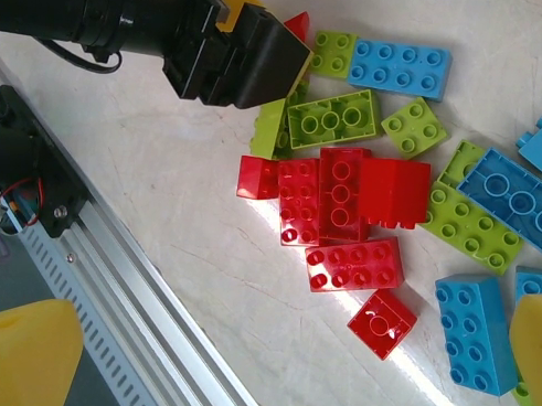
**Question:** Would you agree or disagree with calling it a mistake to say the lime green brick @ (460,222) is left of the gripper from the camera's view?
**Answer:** agree

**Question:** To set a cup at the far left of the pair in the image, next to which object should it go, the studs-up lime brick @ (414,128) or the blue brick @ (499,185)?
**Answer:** the studs-up lime brick

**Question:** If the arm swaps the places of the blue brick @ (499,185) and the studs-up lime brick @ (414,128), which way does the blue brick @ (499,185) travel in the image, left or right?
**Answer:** left

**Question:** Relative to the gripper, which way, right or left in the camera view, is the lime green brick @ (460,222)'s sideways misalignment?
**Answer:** right

